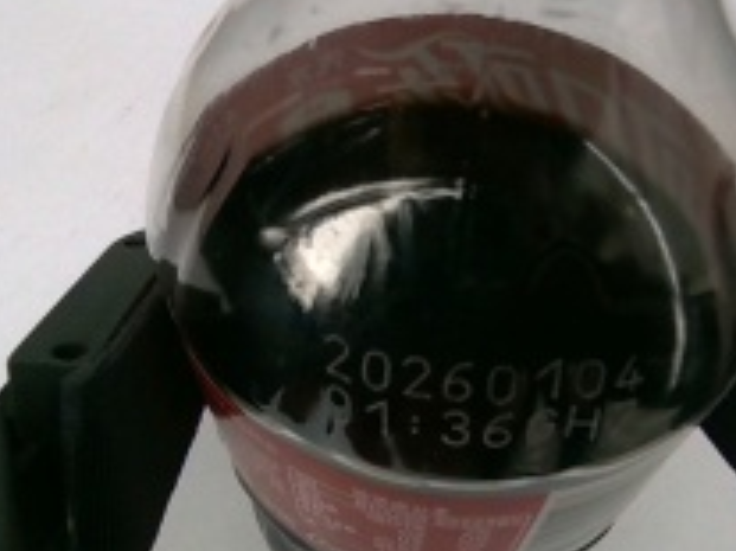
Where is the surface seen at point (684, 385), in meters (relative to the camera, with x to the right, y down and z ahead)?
(0.030, 0.010, 0.073)

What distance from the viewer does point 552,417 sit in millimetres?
69

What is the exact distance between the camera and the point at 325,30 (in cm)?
6.7

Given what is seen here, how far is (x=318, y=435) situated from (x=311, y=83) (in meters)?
0.03

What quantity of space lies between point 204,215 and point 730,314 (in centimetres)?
5.2

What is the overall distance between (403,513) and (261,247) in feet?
0.10

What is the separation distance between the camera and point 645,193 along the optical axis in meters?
0.07

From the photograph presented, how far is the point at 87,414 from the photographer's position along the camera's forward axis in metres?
0.07

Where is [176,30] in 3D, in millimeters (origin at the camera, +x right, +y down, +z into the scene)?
(-73, -94, 296)

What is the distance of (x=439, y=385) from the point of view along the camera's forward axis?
6.8 centimetres

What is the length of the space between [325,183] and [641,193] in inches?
1.07

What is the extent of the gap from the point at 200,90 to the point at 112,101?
0.705 feet

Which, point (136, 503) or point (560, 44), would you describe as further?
point (136, 503)

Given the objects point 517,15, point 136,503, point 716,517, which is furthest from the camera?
point 716,517

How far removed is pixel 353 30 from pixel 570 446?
42 mm

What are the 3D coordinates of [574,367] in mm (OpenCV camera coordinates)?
(18, 8, 68)

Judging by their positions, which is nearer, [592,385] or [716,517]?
[592,385]

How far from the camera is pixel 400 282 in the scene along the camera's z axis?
6.6 cm

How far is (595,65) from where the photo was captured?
63 millimetres

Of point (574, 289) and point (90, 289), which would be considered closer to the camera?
point (574, 289)

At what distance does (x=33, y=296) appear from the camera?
0.23 meters

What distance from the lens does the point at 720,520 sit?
0.639ft

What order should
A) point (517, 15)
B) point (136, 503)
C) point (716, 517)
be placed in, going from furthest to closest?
point (716, 517) > point (136, 503) > point (517, 15)
